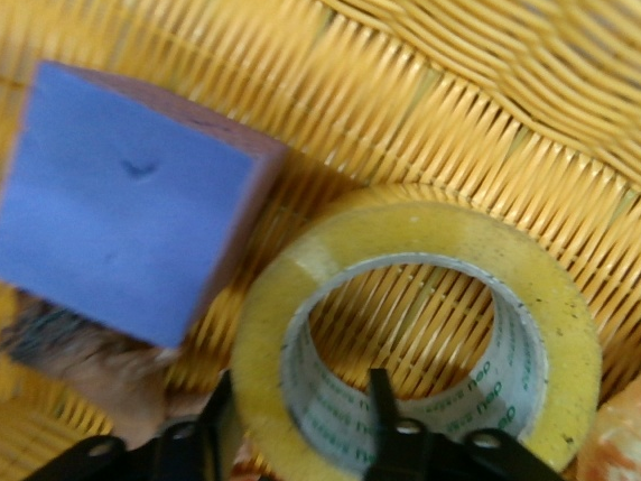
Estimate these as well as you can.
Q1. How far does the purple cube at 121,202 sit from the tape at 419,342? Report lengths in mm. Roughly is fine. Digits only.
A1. 125

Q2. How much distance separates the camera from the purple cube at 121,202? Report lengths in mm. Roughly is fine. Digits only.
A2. 113

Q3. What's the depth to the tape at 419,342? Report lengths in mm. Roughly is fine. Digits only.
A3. 179

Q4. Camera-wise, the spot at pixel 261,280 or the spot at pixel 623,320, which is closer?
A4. spot at pixel 261,280

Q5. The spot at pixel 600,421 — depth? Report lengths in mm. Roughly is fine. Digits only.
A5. 156

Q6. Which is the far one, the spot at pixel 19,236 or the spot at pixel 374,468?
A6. spot at pixel 19,236

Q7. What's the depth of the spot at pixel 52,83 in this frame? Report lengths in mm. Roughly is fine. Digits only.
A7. 108

